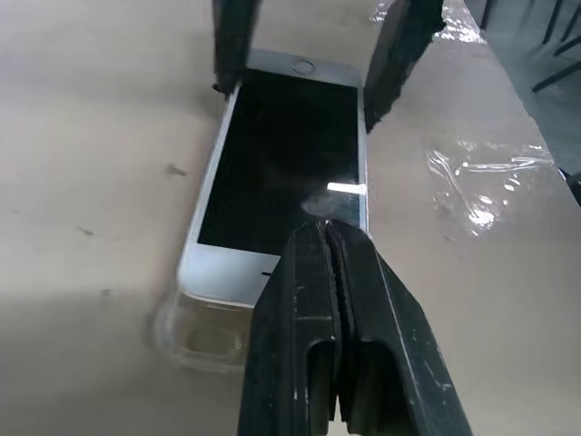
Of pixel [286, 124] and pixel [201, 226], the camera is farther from pixel [286, 124].
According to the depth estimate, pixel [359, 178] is 12 cm from the camera.
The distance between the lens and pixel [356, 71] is 16 cm.
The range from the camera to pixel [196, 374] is 9 cm.
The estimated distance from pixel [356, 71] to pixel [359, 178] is 6 cm.
